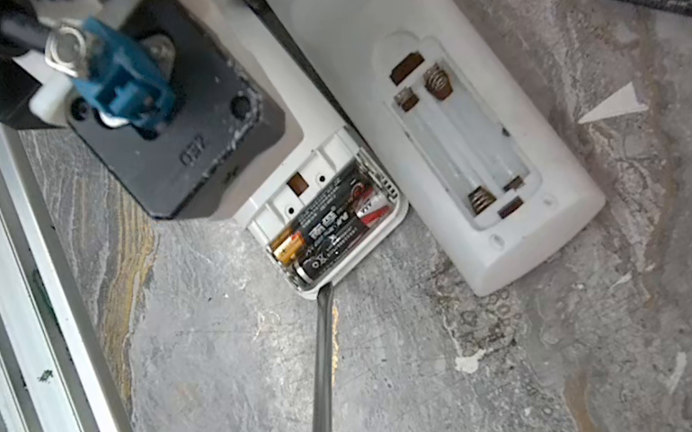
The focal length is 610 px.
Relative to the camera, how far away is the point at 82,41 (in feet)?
0.314

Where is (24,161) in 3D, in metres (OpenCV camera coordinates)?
(-0.151, -0.023, 0.279)

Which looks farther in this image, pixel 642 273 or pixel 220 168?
pixel 642 273

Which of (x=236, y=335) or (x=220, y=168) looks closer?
(x=220, y=168)

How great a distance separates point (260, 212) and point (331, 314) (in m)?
0.045

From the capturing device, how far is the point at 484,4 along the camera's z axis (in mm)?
224

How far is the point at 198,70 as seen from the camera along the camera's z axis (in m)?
0.114

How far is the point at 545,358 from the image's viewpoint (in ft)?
0.682

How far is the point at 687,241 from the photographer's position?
20.0 centimetres

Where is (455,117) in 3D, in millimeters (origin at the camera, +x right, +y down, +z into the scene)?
(35, -29, 205)

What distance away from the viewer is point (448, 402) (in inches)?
8.47

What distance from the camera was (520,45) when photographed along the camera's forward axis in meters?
0.220

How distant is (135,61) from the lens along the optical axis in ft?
0.334

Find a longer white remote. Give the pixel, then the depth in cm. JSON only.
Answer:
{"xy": [426, 72], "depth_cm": 20.8}

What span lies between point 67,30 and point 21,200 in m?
0.210

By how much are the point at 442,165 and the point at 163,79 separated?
0.115 m

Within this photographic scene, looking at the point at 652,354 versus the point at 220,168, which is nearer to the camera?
the point at 220,168

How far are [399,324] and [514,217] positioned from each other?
5.7cm
